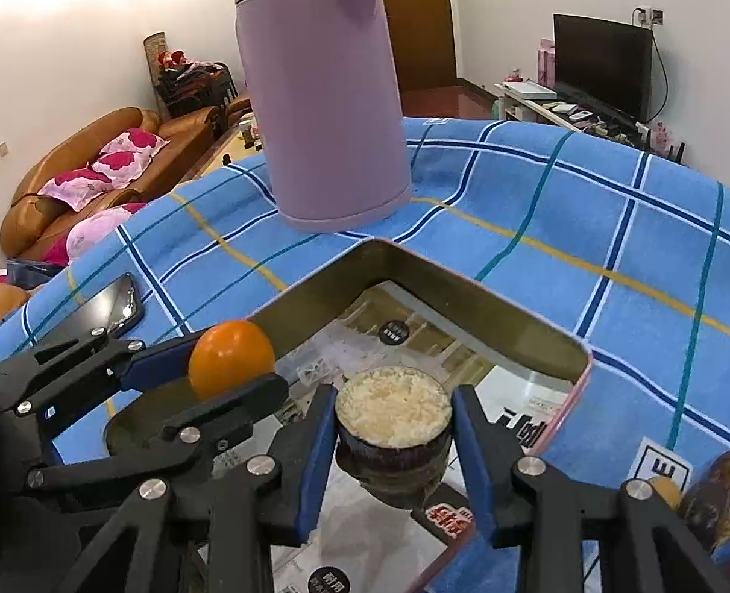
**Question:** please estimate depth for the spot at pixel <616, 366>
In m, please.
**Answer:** 0.174

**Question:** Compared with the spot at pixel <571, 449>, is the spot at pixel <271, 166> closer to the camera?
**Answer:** No

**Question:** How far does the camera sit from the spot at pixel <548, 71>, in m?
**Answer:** 1.756

